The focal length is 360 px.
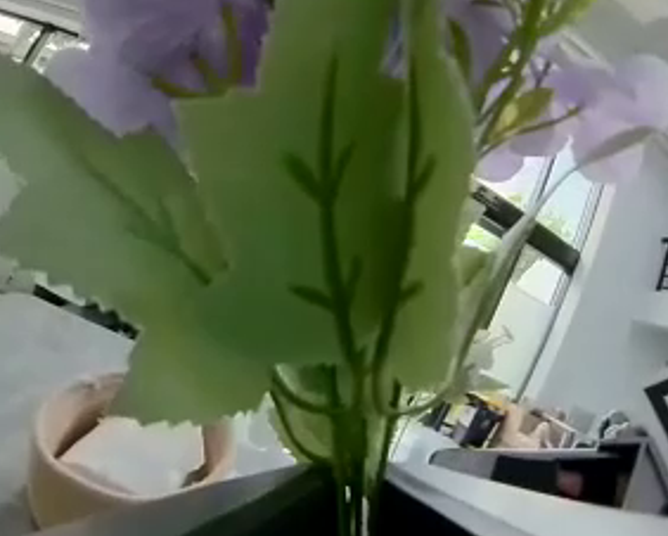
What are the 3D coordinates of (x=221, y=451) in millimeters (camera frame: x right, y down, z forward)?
(-104, 167, 296)

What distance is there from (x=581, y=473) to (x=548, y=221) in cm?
528.1

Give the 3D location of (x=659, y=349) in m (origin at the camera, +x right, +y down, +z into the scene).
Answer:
(5.048, 1.217, 4.257)

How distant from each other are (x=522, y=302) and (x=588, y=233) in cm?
139.2

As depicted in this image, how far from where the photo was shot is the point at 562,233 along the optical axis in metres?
4.529

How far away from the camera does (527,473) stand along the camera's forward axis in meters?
0.174

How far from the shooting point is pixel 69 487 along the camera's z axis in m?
0.174

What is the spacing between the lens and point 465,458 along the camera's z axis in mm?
202

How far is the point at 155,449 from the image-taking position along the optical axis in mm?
266

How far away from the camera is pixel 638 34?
318.9 cm

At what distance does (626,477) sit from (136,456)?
341 mm

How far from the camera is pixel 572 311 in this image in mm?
4018

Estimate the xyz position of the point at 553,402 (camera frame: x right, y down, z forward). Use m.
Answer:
(2.811, 1.706, 3.948)

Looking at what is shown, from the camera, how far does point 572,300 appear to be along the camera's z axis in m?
4.119

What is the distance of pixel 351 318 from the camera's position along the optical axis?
0.276ft

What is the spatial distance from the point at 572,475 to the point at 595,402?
214.67 inches

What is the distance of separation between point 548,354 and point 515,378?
1.849 ft
